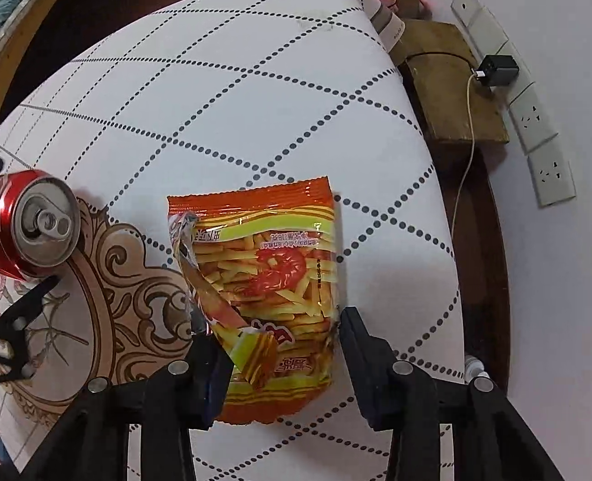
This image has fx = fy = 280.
- Compute the depth difference, the spot at pixel column 471, row 327 minus the spot at pixel column 118, row 155. Answer in cm.
= 35.5
- how far away is the spot at pixel column 320, row 180 from the camera in this shot
Answer in cm.
= 12.5
- Need the closer of the spot at pixel column 407, row 137 and the spot at pixel column 463, row 71 to the camera.
= spot at pixel column 407, row 137
- How far apart, point to point, are the spot at pixel column 118, row 155 and the spot at pixel column 471, row 327, in cm?
= 65.5
- What's the depth of the spot at pixel column 380, row 113 in this frame, in cm?
= 13.3
- How distant is the spot at pixel column 320, row 180 from the spot at pixel column 463, row 71, in cm?
= 44.1
- From this vantage point, how far off is the spot at pixel column 202, row 89, in cm?
= 14.5
- Give the 3D distance separating the spot at pixel column 202, row 89 and the spot at pixel column 407, row 137. Answer in cm.
= 12.1
